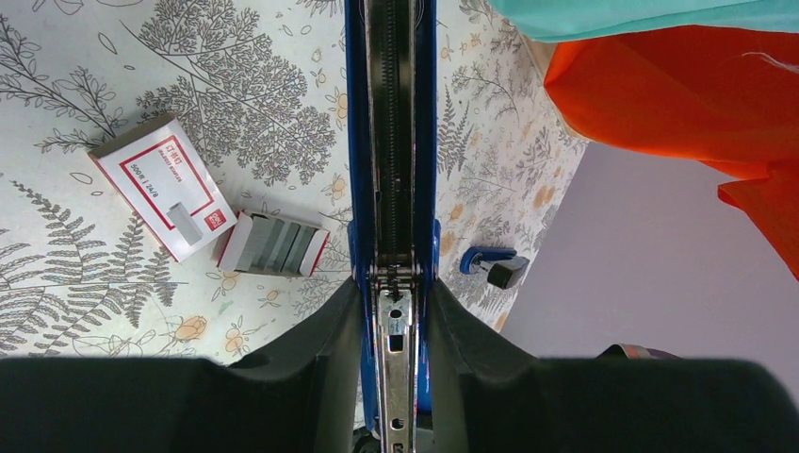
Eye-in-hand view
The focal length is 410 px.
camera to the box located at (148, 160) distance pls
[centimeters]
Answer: roughly 18.5 cm
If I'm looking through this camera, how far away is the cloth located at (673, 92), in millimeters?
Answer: roughly 357 mm
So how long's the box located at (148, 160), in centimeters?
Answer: roughly 6.9 cm
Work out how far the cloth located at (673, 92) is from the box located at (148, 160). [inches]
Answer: roughly 16.1 in
